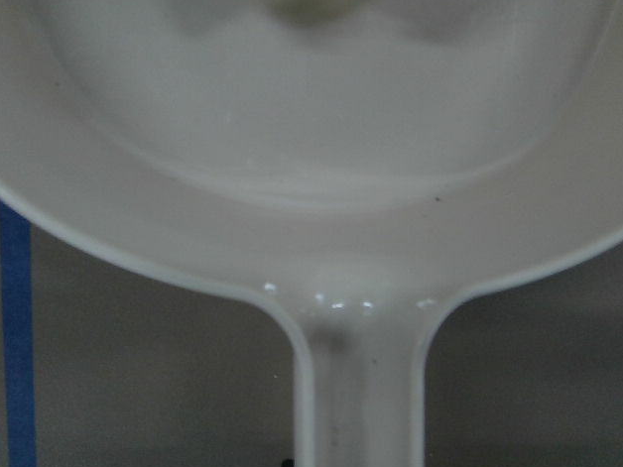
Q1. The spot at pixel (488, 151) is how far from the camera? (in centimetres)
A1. 16.7 centimetres

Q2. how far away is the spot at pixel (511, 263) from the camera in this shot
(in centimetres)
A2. 12.4 centimetres

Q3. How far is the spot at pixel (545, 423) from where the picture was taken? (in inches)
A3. 7.9 inches

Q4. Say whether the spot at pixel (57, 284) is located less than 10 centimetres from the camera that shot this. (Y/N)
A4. N

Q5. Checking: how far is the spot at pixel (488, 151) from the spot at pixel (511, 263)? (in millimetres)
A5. 58 millimetres

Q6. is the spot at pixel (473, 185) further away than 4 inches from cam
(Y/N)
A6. Y

